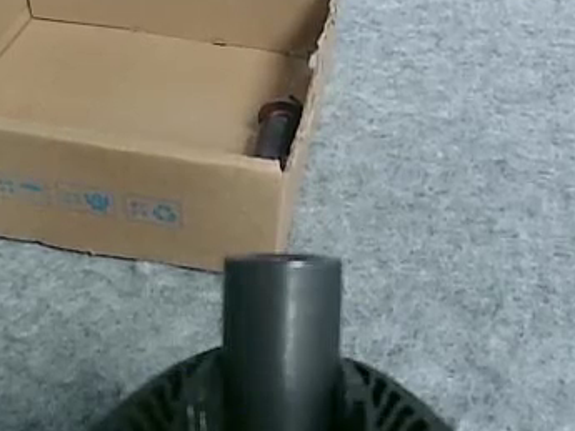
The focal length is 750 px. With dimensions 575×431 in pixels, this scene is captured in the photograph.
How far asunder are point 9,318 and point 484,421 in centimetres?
15.4

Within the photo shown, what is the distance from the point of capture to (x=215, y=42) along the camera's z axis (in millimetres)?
369

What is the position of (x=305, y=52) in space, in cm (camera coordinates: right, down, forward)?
(0.9, -7.9, 36.4)

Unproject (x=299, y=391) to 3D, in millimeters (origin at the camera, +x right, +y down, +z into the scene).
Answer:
(2, 27, 115)

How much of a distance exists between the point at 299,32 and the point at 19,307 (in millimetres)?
184

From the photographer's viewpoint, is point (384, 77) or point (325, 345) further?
point (384, 77)

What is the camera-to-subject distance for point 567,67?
1.225 feet

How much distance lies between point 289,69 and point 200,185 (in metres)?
0.14

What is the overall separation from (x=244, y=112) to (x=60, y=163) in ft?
0.36

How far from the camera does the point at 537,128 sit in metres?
0.34

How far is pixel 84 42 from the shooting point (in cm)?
36.4

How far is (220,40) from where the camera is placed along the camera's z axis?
14.48 inches

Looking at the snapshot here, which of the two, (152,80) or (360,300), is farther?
(152,80)

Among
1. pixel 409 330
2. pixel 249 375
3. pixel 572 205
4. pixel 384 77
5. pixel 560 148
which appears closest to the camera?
pixel 249 375

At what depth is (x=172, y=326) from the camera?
24.6cm

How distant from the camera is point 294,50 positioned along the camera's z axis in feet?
1.19

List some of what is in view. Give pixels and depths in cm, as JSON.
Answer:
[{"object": "sleeve", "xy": [282, 312], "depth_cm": 11.5}]

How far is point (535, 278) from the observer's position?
0.27 meters
